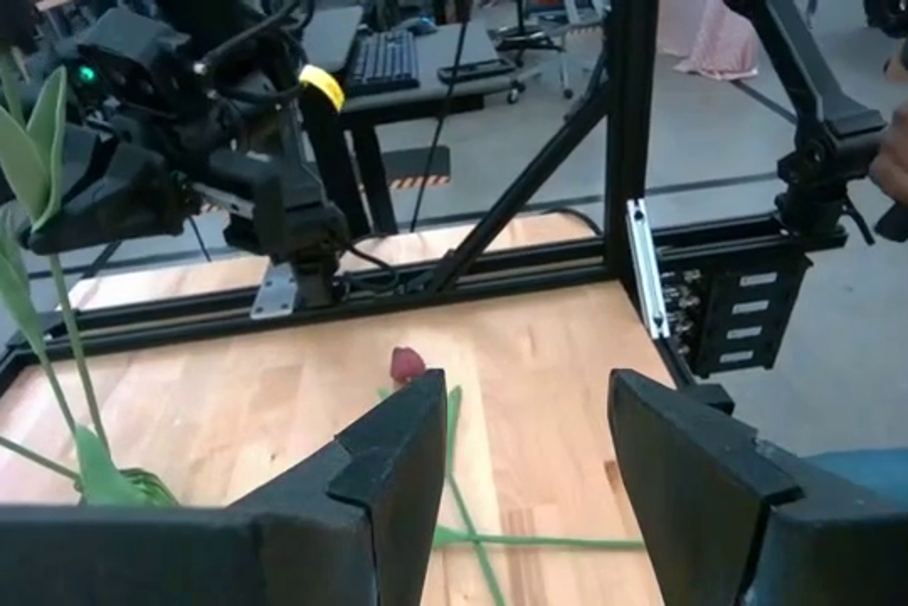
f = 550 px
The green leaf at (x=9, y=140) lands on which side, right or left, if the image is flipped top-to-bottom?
left

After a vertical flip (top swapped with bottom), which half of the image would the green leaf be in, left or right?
left

